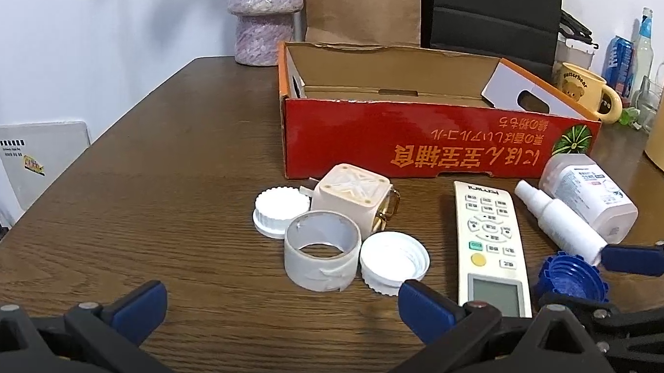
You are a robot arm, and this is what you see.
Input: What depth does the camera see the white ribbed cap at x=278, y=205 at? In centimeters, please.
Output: 24.7 cm from the camera.
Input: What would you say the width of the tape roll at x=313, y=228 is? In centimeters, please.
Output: It measures about 4.2 cm.
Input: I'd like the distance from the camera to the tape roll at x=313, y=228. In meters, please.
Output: Around 0.229 m.
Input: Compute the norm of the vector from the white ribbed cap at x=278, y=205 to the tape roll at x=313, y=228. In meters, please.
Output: Somewhere around 0.031 m.
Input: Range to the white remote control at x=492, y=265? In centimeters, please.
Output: The camera is 19.2 cm from the white remote control at x=492, y=265.
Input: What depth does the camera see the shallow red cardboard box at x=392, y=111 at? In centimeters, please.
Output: It's about 26.3 cm away.
